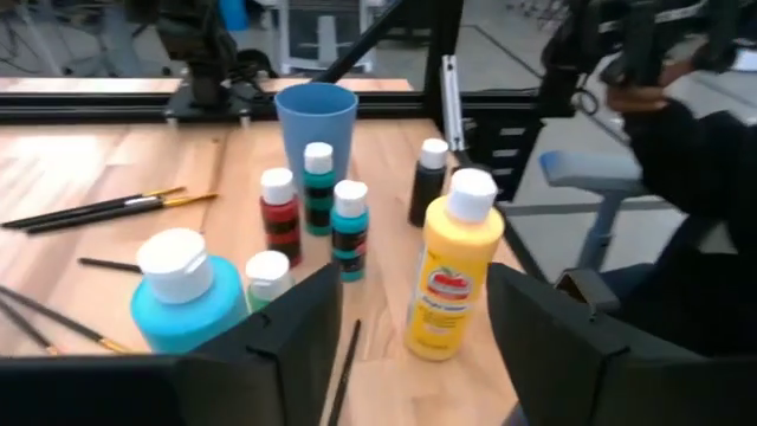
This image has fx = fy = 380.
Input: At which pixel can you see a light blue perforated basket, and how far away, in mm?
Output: I can't see the light blue perforated basket here.
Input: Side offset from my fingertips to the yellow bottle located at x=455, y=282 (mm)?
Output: Right 38 mm.
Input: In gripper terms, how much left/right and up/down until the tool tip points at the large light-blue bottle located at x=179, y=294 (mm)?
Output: Left 100 mm, then down 35 mm.
